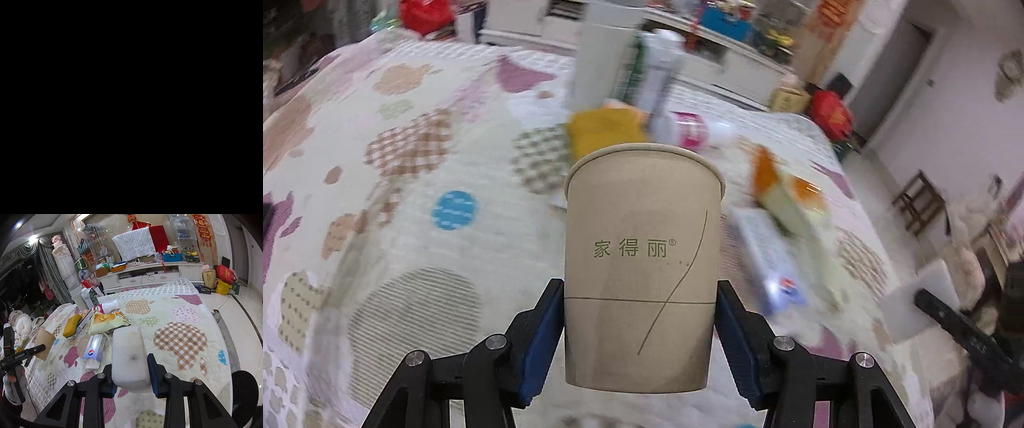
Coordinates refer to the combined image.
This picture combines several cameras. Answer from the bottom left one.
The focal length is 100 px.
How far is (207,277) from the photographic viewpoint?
1131 millimetres

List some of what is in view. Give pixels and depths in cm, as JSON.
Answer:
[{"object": "yellow sponge", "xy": [72, 325], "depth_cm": 33.2}, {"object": "quilt", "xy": [180, 316], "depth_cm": 28.1}, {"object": "white sponge block", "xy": [129, 354], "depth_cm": 9.1}]

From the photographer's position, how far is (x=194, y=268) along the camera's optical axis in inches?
44.69

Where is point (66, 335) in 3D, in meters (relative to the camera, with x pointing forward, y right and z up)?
(0.329, -0.252, -0.019)

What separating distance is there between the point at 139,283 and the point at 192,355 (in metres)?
1.737

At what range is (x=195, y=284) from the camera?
1309mm

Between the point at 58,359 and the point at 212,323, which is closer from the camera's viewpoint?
the point at 212,323

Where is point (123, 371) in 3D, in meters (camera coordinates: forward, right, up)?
(0.079, -0.007, -0.033)

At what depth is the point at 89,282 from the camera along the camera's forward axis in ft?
6.554

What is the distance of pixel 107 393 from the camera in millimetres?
64

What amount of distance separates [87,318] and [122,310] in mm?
155

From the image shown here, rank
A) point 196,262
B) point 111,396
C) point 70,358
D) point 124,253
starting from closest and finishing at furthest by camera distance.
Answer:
1. point 111,396
2. point 70,358
3. point 196,262
4. point 124,253

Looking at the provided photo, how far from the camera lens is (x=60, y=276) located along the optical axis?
1.776 m

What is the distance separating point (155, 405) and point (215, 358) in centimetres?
15.7

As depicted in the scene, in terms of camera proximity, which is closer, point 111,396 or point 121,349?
point 111,396

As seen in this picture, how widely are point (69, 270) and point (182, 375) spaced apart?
2.785 metres

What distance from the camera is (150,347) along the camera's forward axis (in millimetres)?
234

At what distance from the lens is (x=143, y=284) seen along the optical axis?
165.6cm
